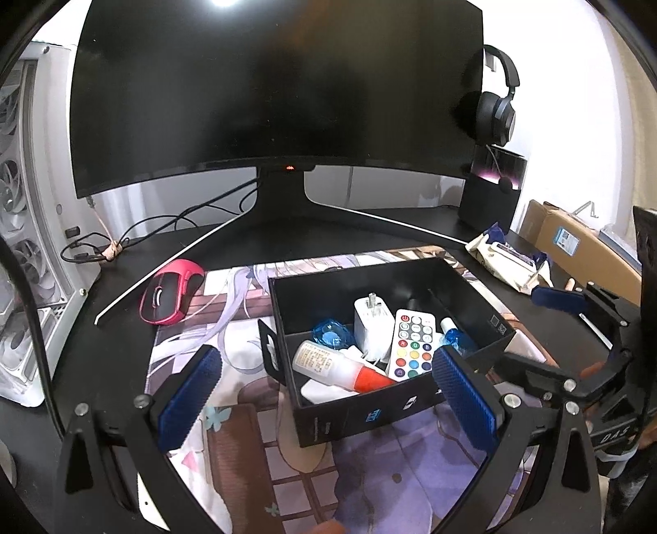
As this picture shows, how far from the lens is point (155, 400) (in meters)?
0.06

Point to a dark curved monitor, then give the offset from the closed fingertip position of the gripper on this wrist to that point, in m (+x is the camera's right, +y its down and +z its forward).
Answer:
[278,91], offset (-0.055, -0.239, 0.095)

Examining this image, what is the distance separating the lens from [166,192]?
0.43 m

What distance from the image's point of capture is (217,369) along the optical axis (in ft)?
0.33

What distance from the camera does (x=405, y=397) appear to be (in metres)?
0.14

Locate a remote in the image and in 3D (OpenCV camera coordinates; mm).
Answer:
(412,343), at (74, 61, 204)

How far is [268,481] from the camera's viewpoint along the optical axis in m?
0.13

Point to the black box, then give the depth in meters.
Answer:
[361,411], 0.134 meters

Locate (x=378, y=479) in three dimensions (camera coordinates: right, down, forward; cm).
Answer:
(3.6, 14.5, 13.1)

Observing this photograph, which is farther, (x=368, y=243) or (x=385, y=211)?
(x=385, y=211)

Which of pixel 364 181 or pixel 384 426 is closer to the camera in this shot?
pixel 384 426

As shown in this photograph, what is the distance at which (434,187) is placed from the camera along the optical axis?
61.2 cm

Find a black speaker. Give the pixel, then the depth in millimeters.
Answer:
(489, 197), 430 millimeters

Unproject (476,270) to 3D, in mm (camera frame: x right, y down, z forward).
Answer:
(243, -4, 358)

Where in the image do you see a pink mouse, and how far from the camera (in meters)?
[169, 291], 0.237 meters

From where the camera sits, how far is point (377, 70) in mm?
236

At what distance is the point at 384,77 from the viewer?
0.796 ft

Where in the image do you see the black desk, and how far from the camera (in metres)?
[286,242], 0.397 metres

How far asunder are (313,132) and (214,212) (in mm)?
281

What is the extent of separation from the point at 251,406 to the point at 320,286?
0.389 feet

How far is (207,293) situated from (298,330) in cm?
13.4

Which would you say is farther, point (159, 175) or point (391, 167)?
point (391, 167)

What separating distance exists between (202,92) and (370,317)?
0.963 feet
